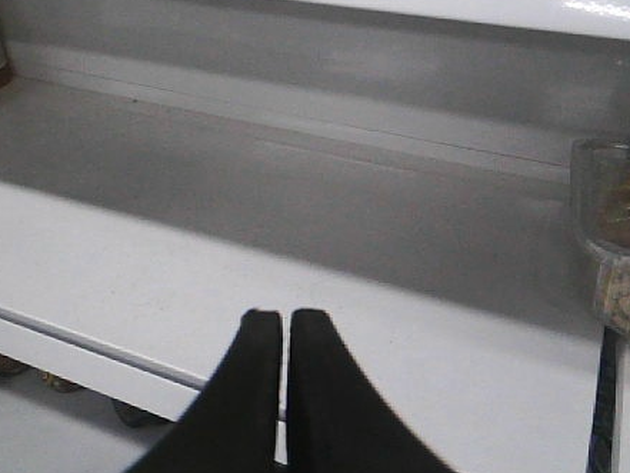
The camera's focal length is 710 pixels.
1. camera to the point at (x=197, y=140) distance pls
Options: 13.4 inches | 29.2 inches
29.2 inches
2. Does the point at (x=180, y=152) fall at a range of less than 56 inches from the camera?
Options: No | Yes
Yes
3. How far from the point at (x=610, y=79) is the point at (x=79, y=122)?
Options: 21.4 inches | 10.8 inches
21.4 inches
